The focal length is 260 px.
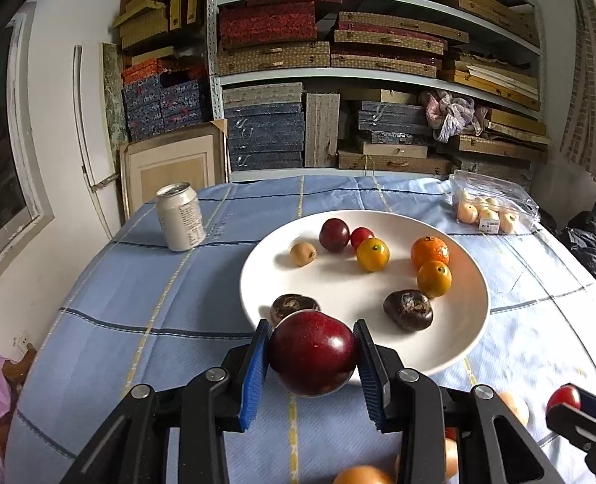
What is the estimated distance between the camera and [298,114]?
1.180 meters

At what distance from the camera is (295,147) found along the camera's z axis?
1268 millimetres

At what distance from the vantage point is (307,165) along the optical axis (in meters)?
1.328

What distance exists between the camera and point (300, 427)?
155mm

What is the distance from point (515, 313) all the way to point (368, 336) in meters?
0.259

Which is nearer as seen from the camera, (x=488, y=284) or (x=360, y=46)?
(x=488, y=284)

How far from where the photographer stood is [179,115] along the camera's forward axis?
120.1cm

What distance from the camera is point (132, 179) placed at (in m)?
1.195

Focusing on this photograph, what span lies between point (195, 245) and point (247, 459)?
0.298 metres

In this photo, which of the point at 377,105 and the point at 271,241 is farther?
the point at 377,105

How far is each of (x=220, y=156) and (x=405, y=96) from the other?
1.016 m

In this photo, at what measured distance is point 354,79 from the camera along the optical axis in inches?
44.86

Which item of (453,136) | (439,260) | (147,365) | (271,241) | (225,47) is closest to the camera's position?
(147,365)

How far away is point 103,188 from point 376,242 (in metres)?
1.482

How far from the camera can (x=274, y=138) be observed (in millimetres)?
1246

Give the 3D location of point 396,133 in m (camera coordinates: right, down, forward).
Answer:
(0.489, -0.563, 1.165)

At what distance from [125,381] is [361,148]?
132.5cm

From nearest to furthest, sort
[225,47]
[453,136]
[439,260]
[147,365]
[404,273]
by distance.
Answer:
1. [147,365]
2. [439,260]
3. [404,273]
4. [225,47]
5. [453,136]

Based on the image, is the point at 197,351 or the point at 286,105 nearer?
the point at 197,351

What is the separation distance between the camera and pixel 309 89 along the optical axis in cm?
117.8

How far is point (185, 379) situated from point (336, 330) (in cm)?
17.1

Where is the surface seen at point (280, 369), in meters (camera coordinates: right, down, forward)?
(-0.008, 0.051, 0.095)

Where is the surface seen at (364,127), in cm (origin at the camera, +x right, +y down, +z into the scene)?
(32.5, -57.8, 117.4)
